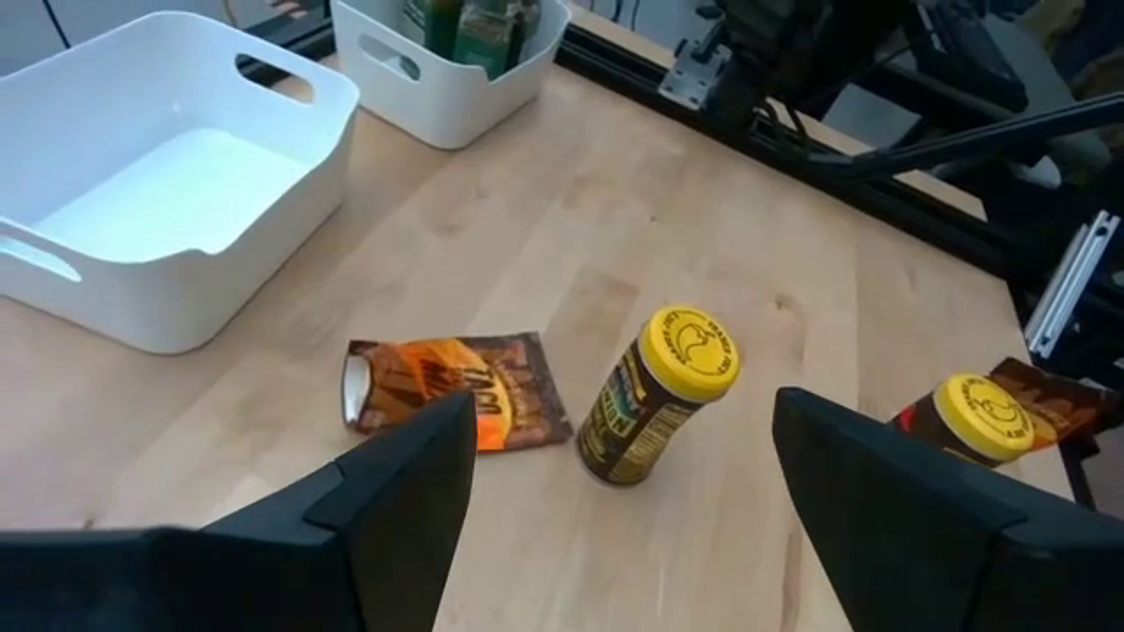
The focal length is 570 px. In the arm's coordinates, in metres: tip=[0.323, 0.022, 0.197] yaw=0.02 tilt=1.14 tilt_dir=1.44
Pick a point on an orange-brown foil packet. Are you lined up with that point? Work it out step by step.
Orange-brown foil packet: pixel (399, 374)
Going straight down, the gripper lands: below the picture
Offset right in the picture ≈ -0.050 m
Offset up in the picture ≈ 0.124 m
Picture right, in the arm's axes = (cos(yaw), sin(yaw)) = (cos(0.02), sin(0.02)) = (1.000, 0.020)
Picture up, in the arm's axes = (-sin(yaw), cos(yaw)) = (-0.020, 1.000)
Move = offset right · picture right + offset up · picture up = -0.050 · (1.000, 0.020) + 0.124 · (-0.020, 1.000) = (-0.052, 0.123) m
Goal = tip + move = (0.323, 0.022) + (-0.052, 0.123) = (0.271, 0.145) m
Distance to move = √((-0.052)² + 0.123²) = 0.134 m
Lined up (within 0.02 m)? 0.134 ≥ 0.02, so no
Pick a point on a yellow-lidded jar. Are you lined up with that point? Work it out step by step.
Yellow-lidded jar: pixel (677, 369)
Going straight down, the gripper lands: below the picture
Offset right in the picture ≈ 0.068 m
Offset up in the picture ≈ 0.098 m
Picture right, in the arm's axes = (cos(yaw), sin(yaw)) = (cos(0.02), sin(0.02)) = (1.000, 0.020)
Picture up, in the arm's axes = (-sin(yaw), cos(yaw)) = (-0.020, 1.000)
Move = offset right · picture right + offset up · picture up = 0.068 · (1.000, 0.020) + 0.098 · (-0.020, 1.000) = (0.066, 0.099) m
Goal = tip + move = (0.323, 0.022) + (0.066, 0.099) = (0.389, 0.121) m
Distance to move = √(0.066² + 0.099²) = 0.119 m
Lined up (within 0.02 m)? 0.119 ≥ 0.02, so no
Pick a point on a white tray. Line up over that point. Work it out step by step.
White tray: pixel (172, 165)
Going straight down, the gripper lands: below the picture
Offset right in the picture ≈ -0.229 m
Offset up in the picture ≈ 0.274 m
Picture right, in the arm's axes = (cos(yaw), sin(yaw)) = (cos(0.02), sin(0.02)) = (1.000, 0.020)
Picture up, in the arm's axes = (-sin(yaw), cos(yaw)) = (-0.020, 1.000)
Move = offset right · picture right + offset up · picture up = -0.229 · (1.000, 0.020) + 0.274 · (-0.020, 1.000) = (-0.234, 0.269) m
Goal = tip + move = (0.323, 0.022) + (-0.234, 0.269) = (0.089, 0.291) m
Distance to move = √((-0.234)² + 0.269²) = 0.357 m
Lined up to begin with (within 0.02 m)? 0.357 ≥ 0.02, so no
